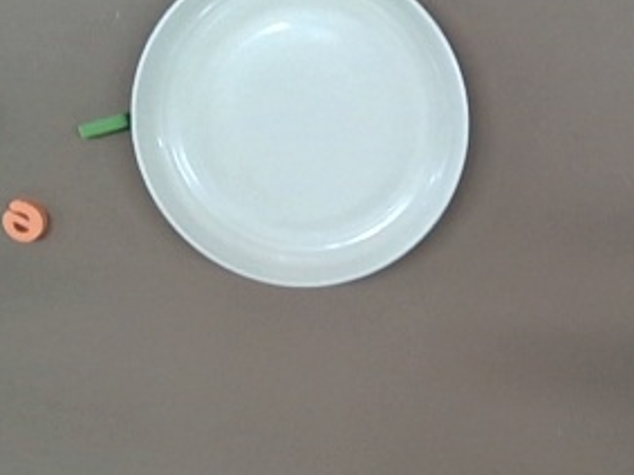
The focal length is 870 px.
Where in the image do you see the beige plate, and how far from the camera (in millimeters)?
(299, 117), 533 millimeters

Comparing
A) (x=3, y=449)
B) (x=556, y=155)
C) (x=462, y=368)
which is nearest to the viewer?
(x=556, y=155)

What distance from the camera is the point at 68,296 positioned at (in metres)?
0.587

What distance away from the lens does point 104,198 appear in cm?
56.6

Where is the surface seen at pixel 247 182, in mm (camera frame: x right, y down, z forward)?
(-42, -34, 547)

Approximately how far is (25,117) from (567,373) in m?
0.380

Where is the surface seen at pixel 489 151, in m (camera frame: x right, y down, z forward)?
(0.107, -0.053, 0.527)

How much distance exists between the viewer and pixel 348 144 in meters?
0.532

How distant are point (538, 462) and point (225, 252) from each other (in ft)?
0.821

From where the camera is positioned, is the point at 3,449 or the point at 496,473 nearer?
the point at 496,473

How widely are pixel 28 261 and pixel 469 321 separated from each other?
28.8 cm

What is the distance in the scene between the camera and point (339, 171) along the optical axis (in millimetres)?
537

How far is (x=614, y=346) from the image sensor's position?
0.545 meters

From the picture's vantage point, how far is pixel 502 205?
1.750ft

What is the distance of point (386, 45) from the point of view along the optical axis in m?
0.512

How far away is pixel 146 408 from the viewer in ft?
1.972

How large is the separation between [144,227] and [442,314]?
19.9cm

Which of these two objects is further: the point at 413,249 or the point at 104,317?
the point at 104,317
